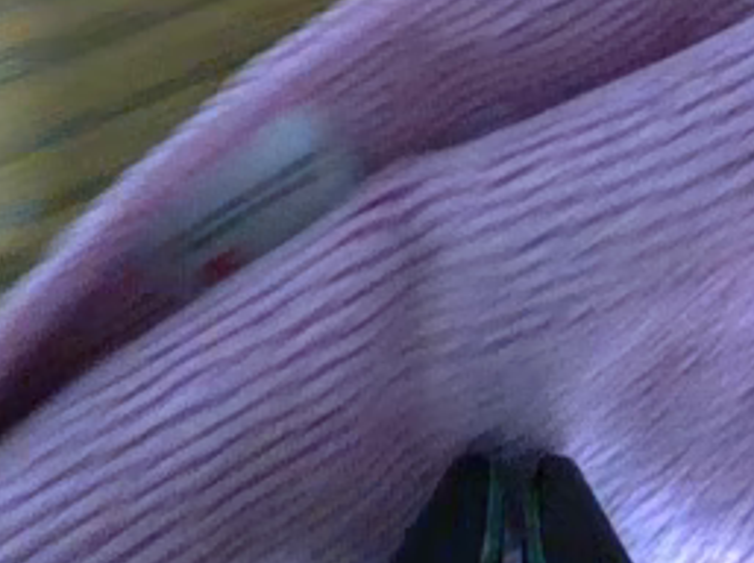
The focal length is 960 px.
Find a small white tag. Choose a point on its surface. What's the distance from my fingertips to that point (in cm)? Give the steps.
Where the fingertips would meet: at (497, 503), depth ≈ 9.5 cm
Small white tag: at (274, 189), depth ≈ 8.5 cm
Ahead = object depth - fingertip depth = 8.5 - 9.5 = -1.0 cm
Right of the fingertips ≈ -2.0 cm
Down from the fingertips ≈ -3.2 cm
Total distance = sqrt(ahead^2 + right^2 + down^2) = sqrt((-1.0)^2 + (-2.0)^2 + (-3.2)^2) = 3.9 cm
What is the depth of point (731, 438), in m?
0.085
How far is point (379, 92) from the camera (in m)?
0.084
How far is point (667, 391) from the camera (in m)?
0.084
